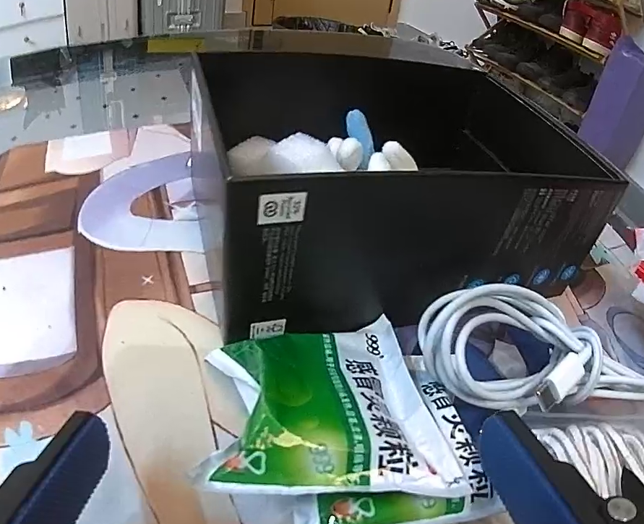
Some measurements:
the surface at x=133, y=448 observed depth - 124 millimeters
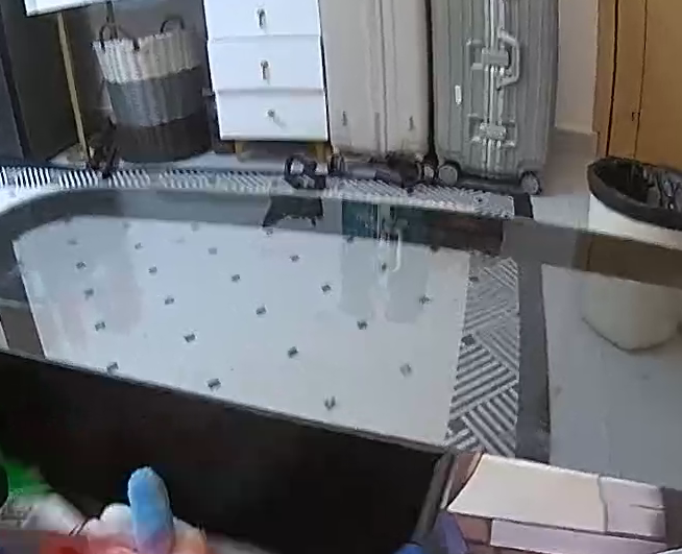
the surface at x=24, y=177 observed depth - 2058 millimeters
